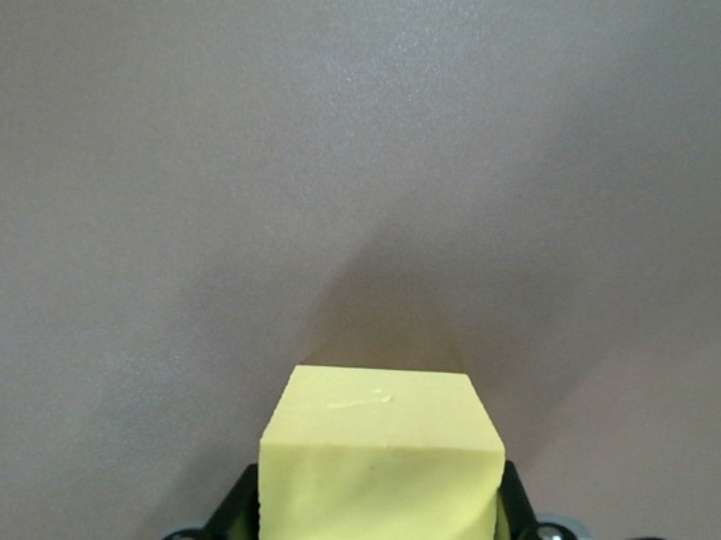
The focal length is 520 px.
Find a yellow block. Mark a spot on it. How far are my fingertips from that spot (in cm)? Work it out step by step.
Where the fingertips would meet: at (380, 482), depth: about 16.4 cm
Yellow block: at (380, 462), depth: about 12.8 cm
Forward = object depth - fingertip depth = 12.8 - 16.4 = -3.6 cm
Right of the fingertips: about 0.2 cm
Down from the fingertips: about -1.8 cm
Distance = sqrt(forward^2 + right^2 + down^2) = sqrt((-3.6)^2 + 0.2^2 + (-1.8)^2) = 4.0 cm
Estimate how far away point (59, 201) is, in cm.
16.9
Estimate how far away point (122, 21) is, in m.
0.16
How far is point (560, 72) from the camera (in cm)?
17.2
